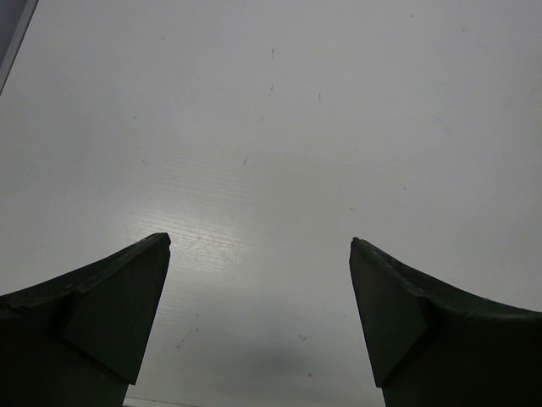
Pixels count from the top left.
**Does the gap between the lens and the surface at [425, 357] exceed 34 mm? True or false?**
true

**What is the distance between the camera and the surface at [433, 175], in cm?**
approximately 43.0 cm

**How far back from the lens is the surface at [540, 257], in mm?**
approximately 428 mm

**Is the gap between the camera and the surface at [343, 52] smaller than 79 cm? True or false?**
true

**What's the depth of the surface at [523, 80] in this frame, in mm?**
approximately 484 mm

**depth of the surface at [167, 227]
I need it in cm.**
approximately 37.0 cm

